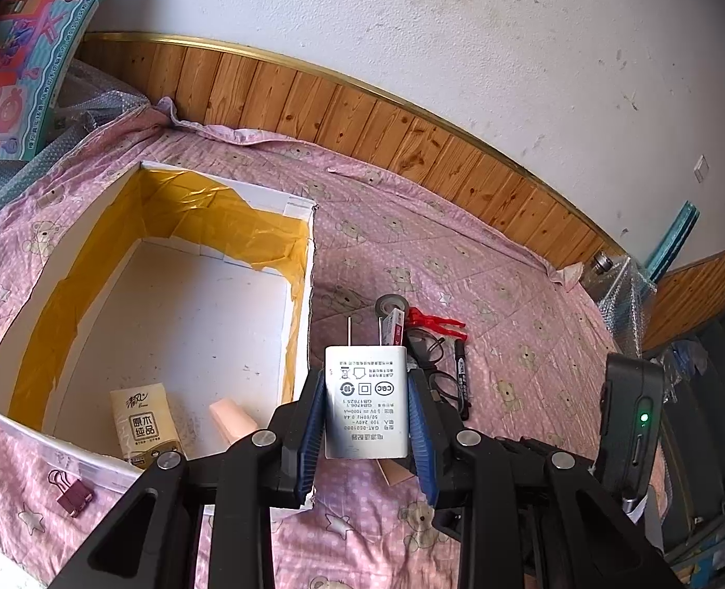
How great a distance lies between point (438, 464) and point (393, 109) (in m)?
0.705

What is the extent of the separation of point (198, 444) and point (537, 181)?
35.13 inches

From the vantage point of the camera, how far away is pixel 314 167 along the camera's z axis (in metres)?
0.672

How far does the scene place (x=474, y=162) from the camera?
2.279ft

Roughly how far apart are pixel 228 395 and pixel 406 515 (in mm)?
213

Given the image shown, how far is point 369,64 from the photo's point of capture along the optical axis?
1.798ft

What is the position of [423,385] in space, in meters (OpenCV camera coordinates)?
(0.021, 0.032, 0.107)

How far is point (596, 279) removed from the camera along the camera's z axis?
0.831 m

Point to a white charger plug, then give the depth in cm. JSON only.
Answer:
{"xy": [367, 400], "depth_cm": 10.8}

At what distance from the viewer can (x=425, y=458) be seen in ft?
0.257

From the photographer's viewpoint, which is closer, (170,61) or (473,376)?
(473,376)

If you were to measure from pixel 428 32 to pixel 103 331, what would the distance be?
75.4 cm

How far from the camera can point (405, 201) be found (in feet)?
2.432

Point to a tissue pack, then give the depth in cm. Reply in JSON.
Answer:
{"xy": [145, 424], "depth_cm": 20.1}

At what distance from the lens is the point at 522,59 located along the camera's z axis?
0.506 metres

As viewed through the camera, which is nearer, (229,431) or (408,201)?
(229,431)

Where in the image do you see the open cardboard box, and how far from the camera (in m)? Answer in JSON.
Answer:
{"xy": [183, 317], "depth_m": 0.315}

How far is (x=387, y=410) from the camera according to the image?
10.7cm

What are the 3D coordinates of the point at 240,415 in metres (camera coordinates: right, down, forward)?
(-0.102, 0.101, 0.239)

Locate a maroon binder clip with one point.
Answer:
(74,491)

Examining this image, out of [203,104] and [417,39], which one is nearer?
[417,39]
